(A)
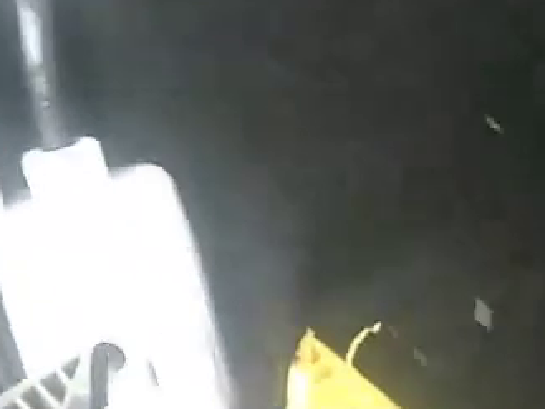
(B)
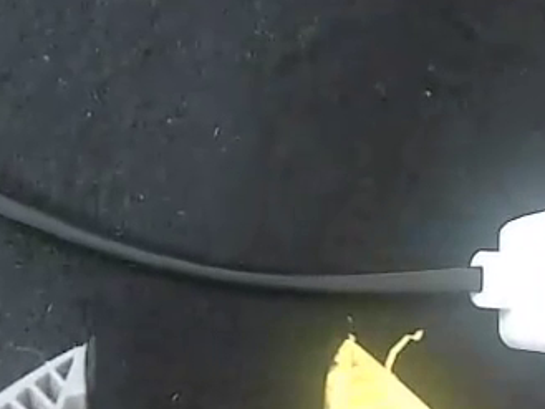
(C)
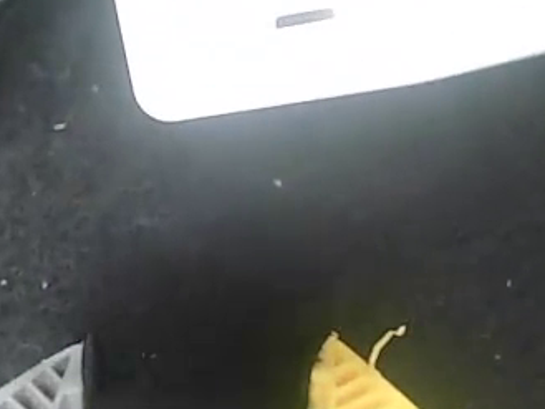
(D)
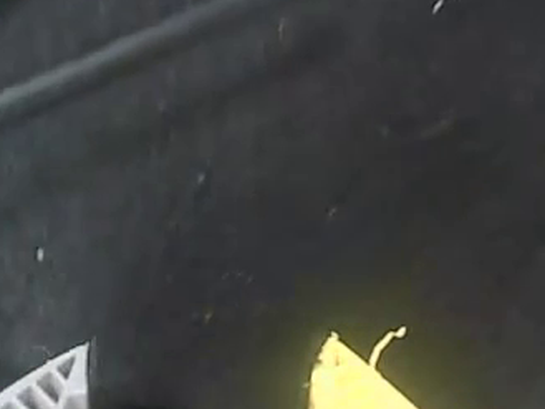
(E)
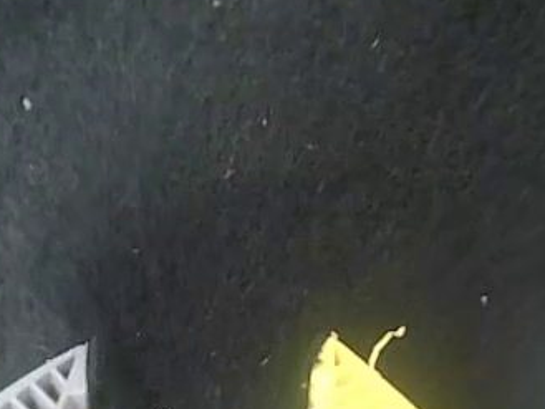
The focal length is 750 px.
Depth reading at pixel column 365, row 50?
about 0.129m
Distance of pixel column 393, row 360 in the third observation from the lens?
about 0.126m
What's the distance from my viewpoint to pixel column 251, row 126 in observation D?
about 0.145m
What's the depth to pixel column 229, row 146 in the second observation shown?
about 0.166m
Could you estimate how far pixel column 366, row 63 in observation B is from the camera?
about 0.179m
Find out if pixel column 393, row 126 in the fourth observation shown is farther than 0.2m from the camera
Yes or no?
no
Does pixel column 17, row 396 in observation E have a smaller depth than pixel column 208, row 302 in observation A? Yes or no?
yes
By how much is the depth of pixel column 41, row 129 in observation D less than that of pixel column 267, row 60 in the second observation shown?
0.038m
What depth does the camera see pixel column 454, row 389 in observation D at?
about 0.156m
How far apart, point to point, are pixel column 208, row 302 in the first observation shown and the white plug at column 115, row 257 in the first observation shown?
about 0.018m
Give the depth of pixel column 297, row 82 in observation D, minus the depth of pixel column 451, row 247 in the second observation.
-0.026m
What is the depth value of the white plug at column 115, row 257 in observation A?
about 0.121m
